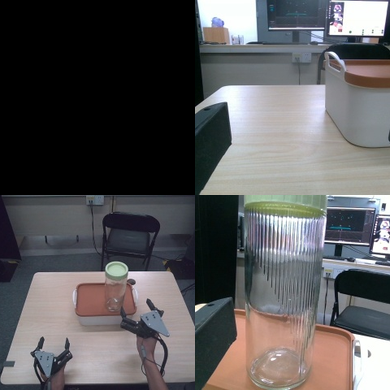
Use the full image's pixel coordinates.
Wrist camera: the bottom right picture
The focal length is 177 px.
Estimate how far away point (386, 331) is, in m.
1.025
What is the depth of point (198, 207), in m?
1.318
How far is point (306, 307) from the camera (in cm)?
16.9
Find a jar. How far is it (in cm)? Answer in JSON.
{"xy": [283, 296], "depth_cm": 15.8}
